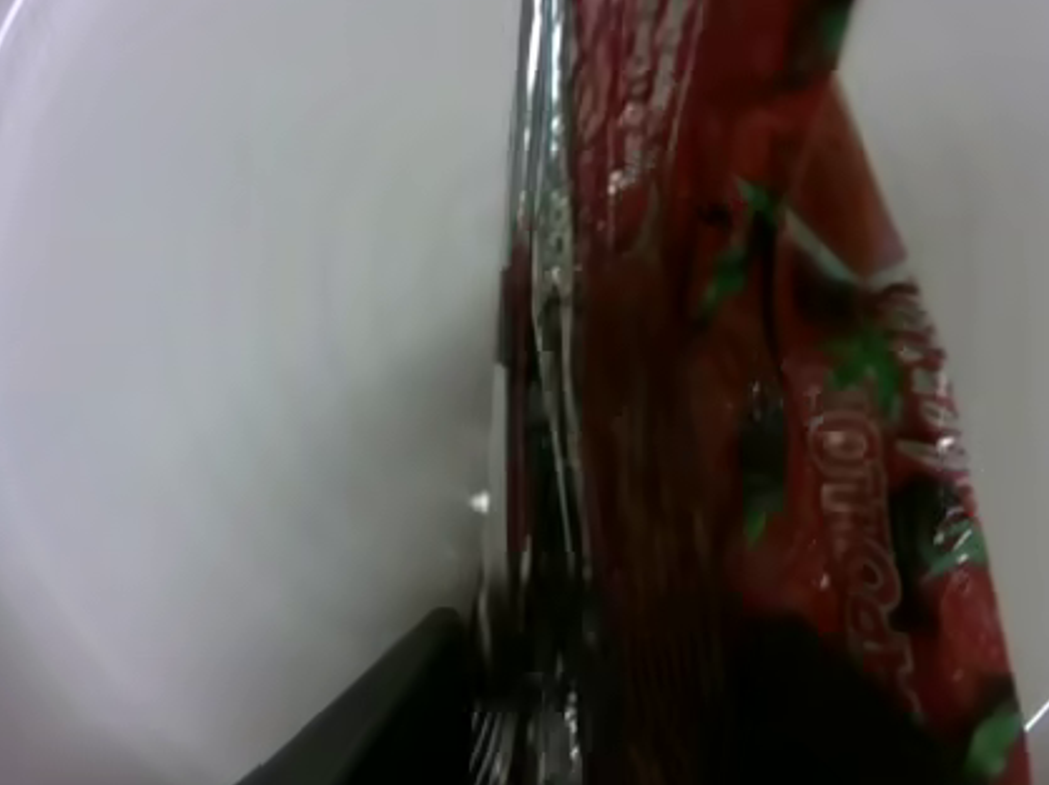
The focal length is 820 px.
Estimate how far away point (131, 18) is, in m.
0.10
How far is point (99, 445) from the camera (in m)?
0.10
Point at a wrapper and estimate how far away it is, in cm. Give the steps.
Pixel: (736, 497)
Edge pixels: (500, 359), (942, 359)
Span in the image = 942 - 500 = 442 px
Real span: about 4.9 cm
Distance = focal length * real span / span in the image = 820 * 4.9 / 442 = 9.1 cm
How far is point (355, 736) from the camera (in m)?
0.06
